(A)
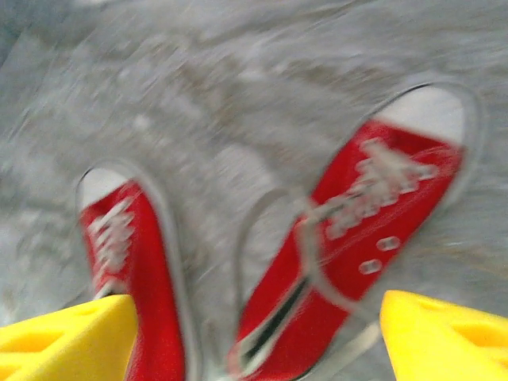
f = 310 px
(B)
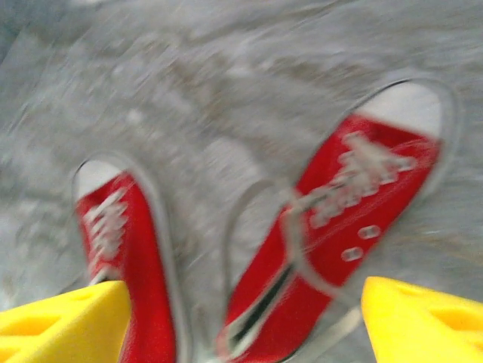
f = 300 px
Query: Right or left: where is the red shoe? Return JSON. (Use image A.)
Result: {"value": "left"}
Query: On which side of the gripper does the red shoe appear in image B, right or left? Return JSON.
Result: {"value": "left"}
